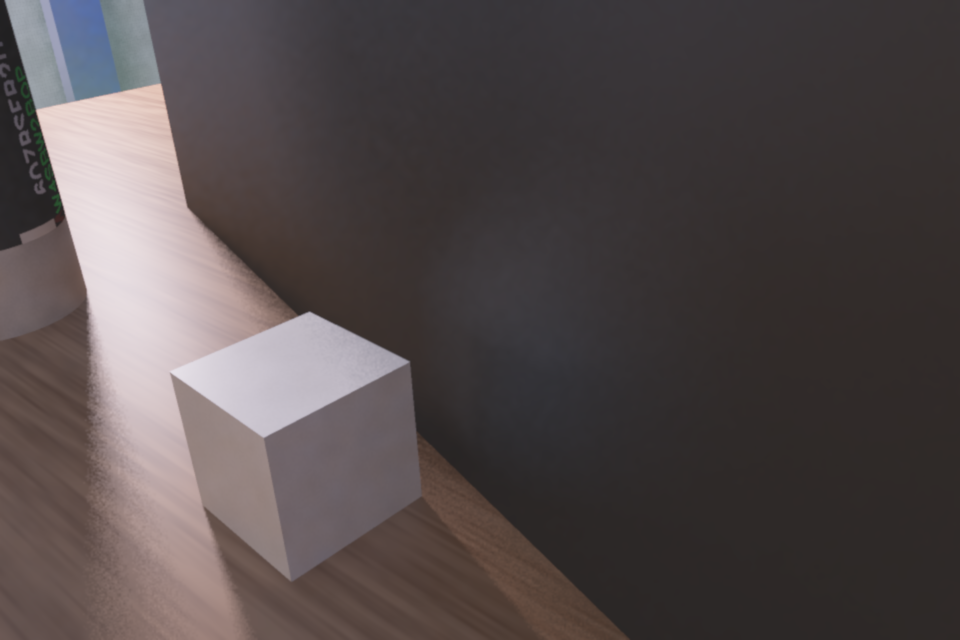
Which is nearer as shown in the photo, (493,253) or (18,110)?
(493,253)

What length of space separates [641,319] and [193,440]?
0.479ft

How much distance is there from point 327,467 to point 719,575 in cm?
10.9

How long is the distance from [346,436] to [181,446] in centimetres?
9.2

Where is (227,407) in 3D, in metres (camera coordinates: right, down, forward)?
(-0.068, 0.023, 0.223)

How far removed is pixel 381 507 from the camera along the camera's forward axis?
0.825 ft

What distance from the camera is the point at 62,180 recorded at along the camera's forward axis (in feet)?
1.894

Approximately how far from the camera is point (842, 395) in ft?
0.438

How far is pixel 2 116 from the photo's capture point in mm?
344

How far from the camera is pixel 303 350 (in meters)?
0.250

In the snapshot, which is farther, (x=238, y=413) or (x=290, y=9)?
(x=290, y=9)

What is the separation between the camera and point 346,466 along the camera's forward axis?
23.5 cm

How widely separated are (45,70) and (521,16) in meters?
4.075

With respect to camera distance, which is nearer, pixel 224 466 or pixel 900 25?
pixel 900 25

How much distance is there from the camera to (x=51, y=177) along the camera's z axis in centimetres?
37.8

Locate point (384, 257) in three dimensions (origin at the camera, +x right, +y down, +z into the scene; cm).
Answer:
(-3.2, -2.1, 27.6)

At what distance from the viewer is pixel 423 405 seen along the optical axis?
28.3 centimetres
